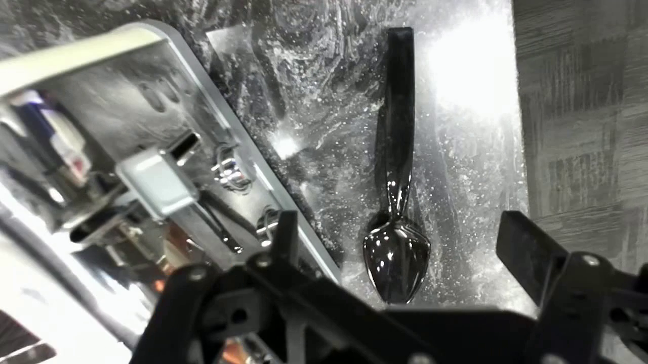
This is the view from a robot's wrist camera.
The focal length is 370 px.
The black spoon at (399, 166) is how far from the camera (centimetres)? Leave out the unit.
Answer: 29.2
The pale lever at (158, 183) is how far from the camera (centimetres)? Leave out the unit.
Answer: 16.5
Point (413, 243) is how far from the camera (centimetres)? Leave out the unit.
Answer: 32.4
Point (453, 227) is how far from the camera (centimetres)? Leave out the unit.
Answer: 33.1
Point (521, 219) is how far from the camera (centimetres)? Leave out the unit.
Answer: 14.4
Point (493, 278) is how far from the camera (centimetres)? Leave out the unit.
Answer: 35.5
